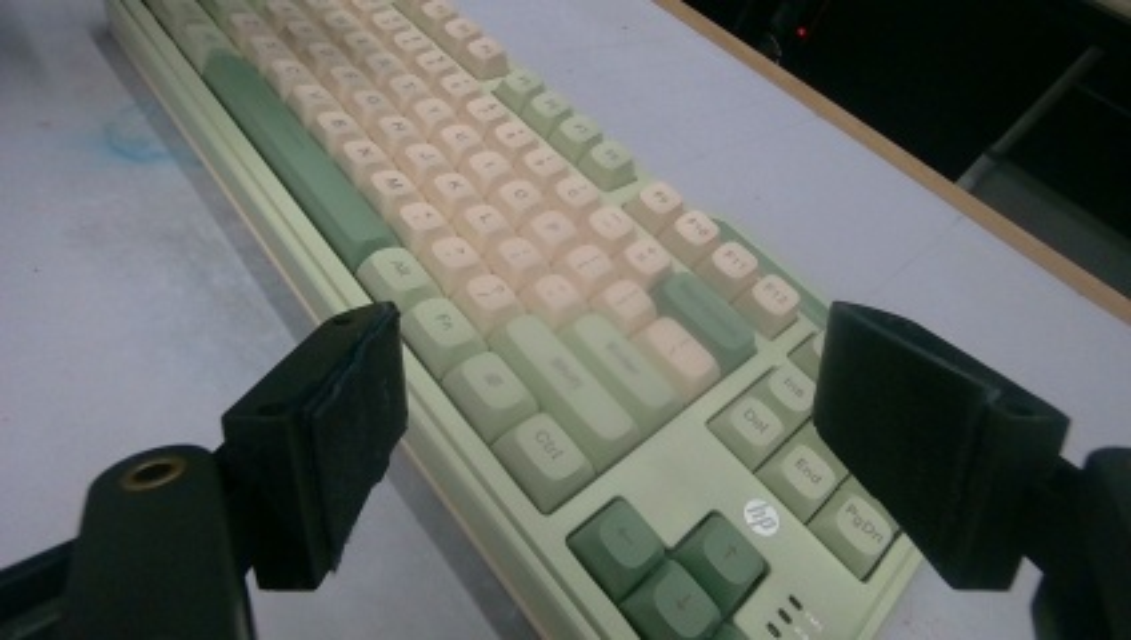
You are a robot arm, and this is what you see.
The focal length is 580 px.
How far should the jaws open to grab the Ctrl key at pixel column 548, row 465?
1.7 centimetres

